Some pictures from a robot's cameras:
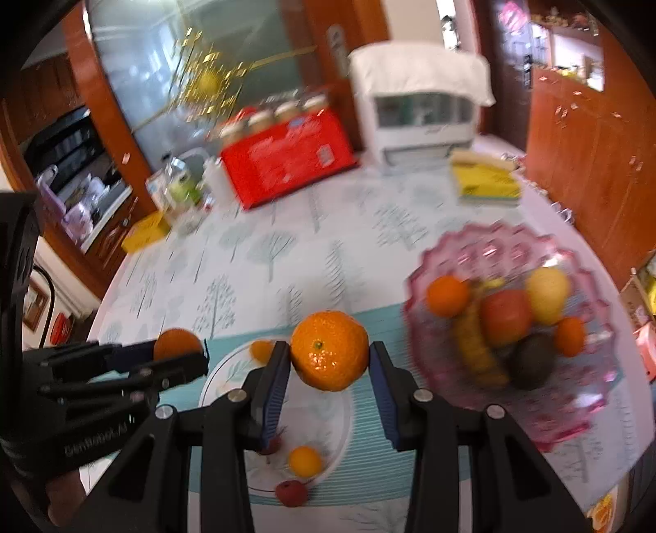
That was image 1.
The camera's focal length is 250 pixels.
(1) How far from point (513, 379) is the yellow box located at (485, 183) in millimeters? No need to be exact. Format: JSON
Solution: {"result_mm": 342}
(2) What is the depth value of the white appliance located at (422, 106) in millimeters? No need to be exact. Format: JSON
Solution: {"result_mm": 400}
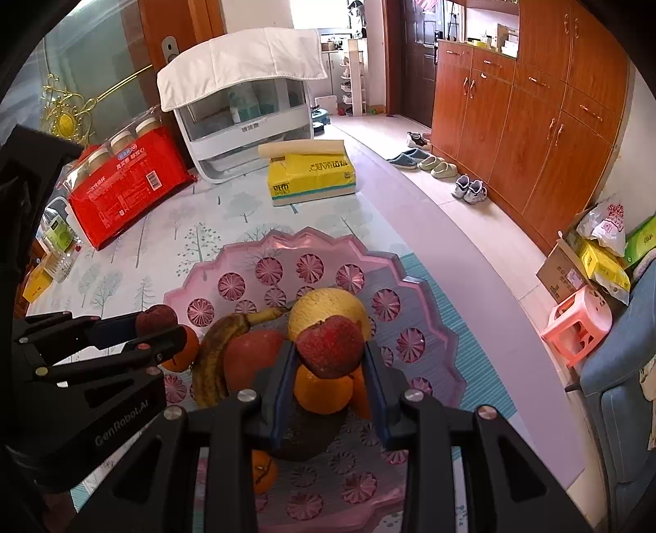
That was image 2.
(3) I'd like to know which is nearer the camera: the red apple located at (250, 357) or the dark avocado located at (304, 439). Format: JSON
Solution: {"result": "dark avocado"}
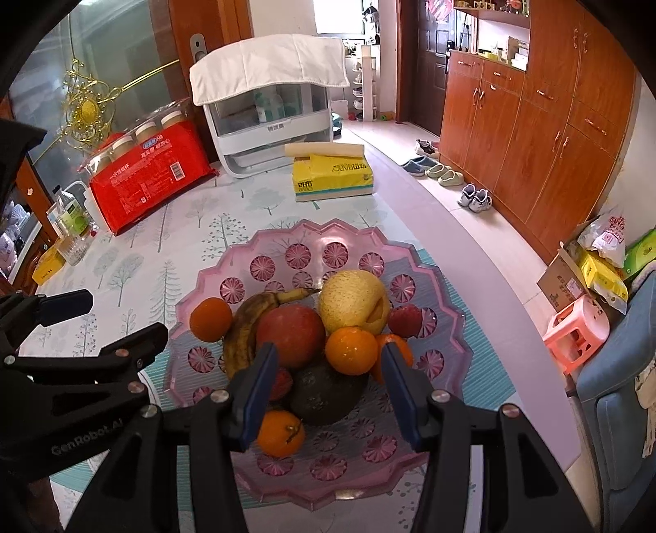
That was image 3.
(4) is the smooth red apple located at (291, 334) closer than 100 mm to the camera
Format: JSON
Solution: {"result": false}
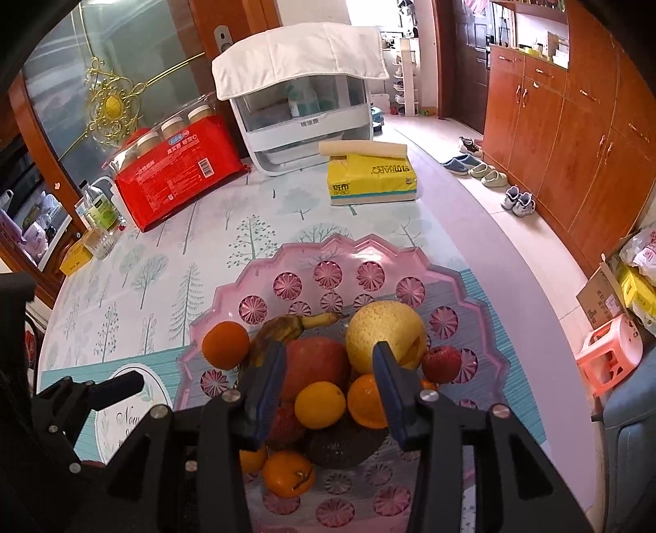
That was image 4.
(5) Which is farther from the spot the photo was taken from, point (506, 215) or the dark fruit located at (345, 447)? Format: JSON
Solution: {"result": "point (506, 215)"}
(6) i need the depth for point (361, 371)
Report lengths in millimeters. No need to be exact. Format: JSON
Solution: {"result_mm": 177}
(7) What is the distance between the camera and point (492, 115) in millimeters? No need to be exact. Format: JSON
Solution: {"result_mm": 1283}
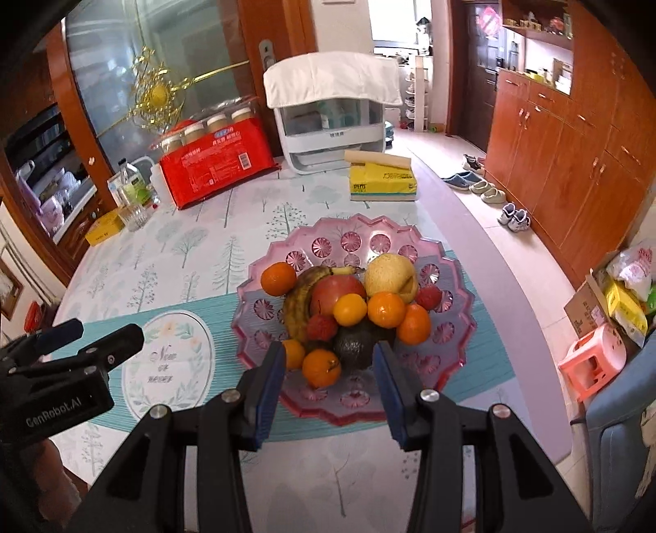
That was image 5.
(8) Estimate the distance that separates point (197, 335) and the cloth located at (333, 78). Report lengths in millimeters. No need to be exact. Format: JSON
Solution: {"result_mm": 547}
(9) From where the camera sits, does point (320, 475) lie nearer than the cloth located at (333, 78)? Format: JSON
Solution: {"result": true}
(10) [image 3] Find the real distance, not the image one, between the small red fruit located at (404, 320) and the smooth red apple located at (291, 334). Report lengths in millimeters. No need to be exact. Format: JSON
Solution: {"result_mm": 98}
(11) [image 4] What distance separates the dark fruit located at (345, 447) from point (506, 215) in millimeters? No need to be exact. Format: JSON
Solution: {"result_mm": 1700}
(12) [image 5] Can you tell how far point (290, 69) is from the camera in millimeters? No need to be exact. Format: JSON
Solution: {"result_mm": 381}
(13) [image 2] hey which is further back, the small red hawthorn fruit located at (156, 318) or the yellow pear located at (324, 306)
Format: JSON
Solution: {"result": "yellow pear"}
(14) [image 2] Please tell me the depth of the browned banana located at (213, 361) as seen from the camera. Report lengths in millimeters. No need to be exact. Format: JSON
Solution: {"result_mm": 197}
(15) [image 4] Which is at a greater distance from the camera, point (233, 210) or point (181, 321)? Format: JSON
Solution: {"result": "point (233, 210)"}
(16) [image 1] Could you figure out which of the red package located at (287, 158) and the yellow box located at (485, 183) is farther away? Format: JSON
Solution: {"result": "red package"}
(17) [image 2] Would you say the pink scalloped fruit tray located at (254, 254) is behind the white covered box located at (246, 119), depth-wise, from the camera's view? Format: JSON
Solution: {"result": false}
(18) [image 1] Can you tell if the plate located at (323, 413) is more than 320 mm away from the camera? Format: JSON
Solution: {"result": false}
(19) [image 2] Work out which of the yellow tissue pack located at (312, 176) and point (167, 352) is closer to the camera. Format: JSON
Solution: {"result": "point (167, 352)"}
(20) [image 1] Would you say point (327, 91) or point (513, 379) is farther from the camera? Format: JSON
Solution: {"result": "point (327, 91)"}
